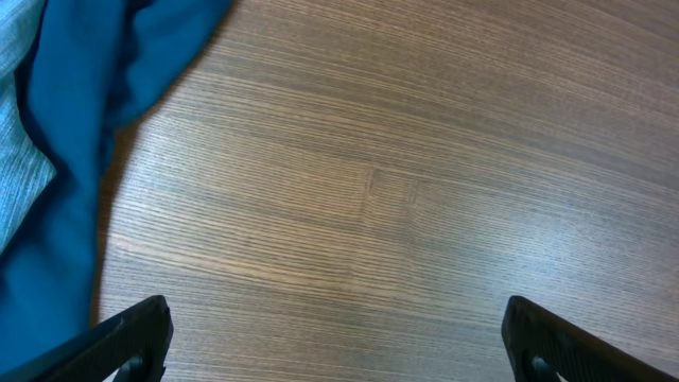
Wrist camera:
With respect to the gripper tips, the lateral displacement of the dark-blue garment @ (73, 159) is 0.157 meters left.
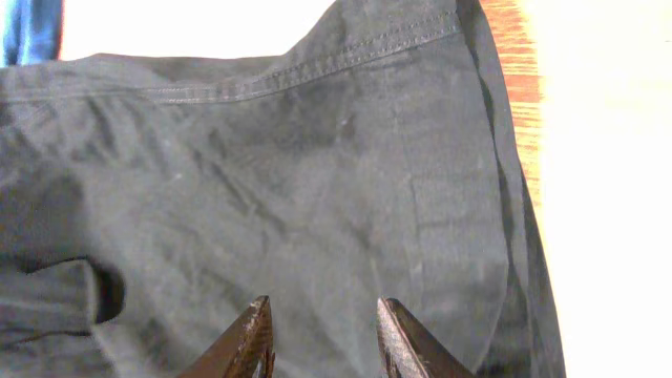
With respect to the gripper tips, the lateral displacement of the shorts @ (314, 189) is 0.013 meters left.
